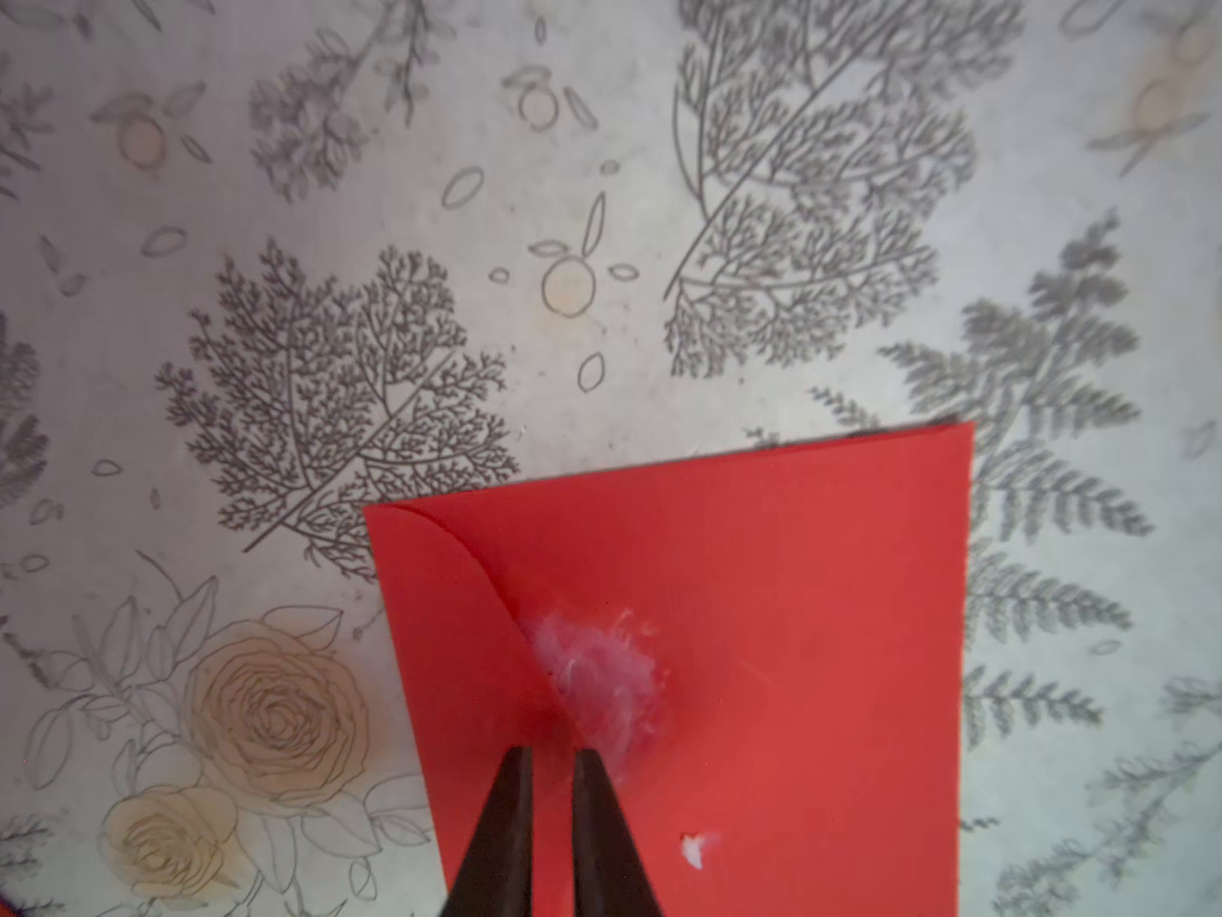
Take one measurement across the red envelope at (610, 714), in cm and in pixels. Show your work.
Real size ≈ 10.7 cm
Opposite edges: (416, 740), (960, 669)
Size in pixels = sqrt((960 - 416)^2 + (740 - 669)^2) = 549 px
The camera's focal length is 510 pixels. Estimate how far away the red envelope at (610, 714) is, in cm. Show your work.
Distance from the camera = focal length * real size / size in pixels = 510 * 10.7 / 549 = 9.9 cm
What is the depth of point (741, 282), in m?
0.083
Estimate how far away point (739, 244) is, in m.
0.082
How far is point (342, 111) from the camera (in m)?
0.078
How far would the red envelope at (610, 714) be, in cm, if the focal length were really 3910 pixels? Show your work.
Distance from the camera = focal length * real size / size in pixels = 3910 * 10.7 / 549 = 76.2 cm
